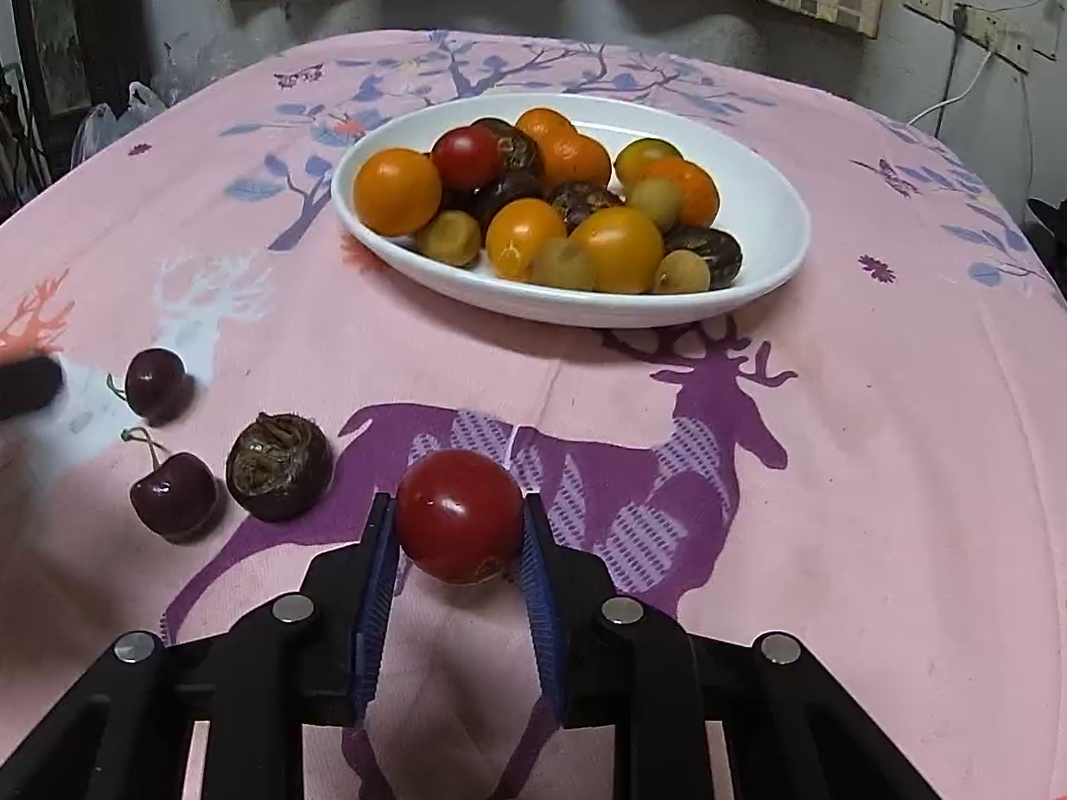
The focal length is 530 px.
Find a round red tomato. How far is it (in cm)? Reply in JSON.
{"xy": [461, 517], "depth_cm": 11.0}
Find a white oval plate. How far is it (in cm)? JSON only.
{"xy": [772, 193], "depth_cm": 25.2}
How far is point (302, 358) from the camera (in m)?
0.211
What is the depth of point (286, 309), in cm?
23.3
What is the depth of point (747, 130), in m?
0.381
